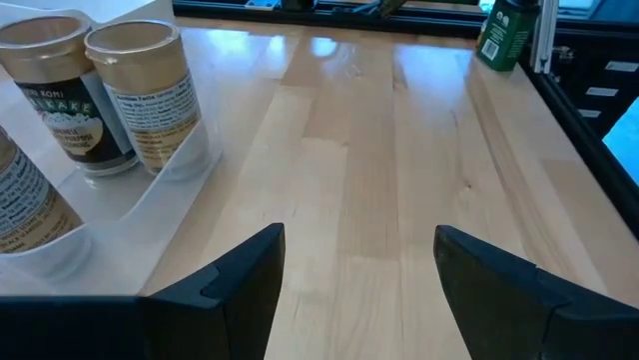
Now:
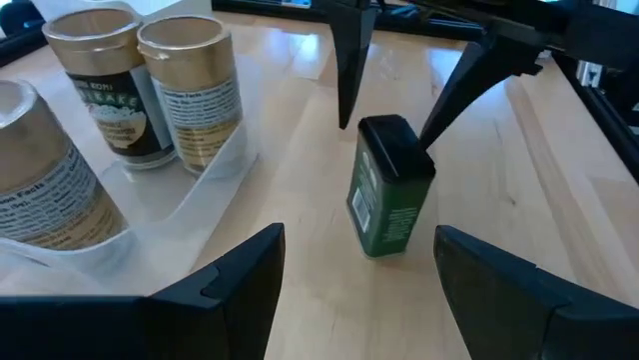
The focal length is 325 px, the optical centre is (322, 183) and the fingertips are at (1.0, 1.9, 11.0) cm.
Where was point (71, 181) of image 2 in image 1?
[20, 187]
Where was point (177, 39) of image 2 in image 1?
[125, 43]
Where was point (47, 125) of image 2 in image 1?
out of view
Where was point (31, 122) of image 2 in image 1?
out of view
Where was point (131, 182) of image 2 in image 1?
[93, 189]
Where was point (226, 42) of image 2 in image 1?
[175, 44]
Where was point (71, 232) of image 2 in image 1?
[24, 238]
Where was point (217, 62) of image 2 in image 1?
[167, 64]
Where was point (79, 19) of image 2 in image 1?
[25, 27]
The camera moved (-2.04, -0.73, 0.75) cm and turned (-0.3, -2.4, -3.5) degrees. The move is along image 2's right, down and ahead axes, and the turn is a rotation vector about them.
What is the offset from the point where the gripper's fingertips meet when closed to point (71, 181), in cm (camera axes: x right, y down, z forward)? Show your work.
In image 1: (20, 187)
Lens distortion: small
Corrected for the turn = (20, 187) rotated by (0.3, 2.4, 3.5) degrees = (45, 168)
Shift in x = 45 - 71 = -26 px
Pixels from centre = 45 - 322 = -277 px
Depth = (focal length * move right - pixels from centre * move ahead) / shift = (325 * (-2.04) - (-277) * 0.75) / (-26) = (-663 - (-207.75)) / (-26) = -455.25 / (-26) = 17.5 cm
Right of the camera ≈ -13.7 cm
Down from the camera ≈ -0.1 cm
Offset = (right, down, depth) - fingertips = (-13.7, -0.1, 17.5) - (1.0, 1.9, 11.0) = (-14.7, -2.0, 6.5) cm
Would the fingertips close on that exact spot? no
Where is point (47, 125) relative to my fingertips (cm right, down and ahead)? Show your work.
In image 1: out of view, so can't triangulate
Depth by eye ≈ 15.4 cm
Right of the camera ≈ -13.2 cm
Down from the camera ≈ -2.8 cm
Offset = (right, down, depth) - fingertips = (-13.2, -2.8, 15.4) - (1.0, 1.9, 11.0) = (-14.2, -4.7, 4.4) cm
Would the fingertips close on that exact spot? no
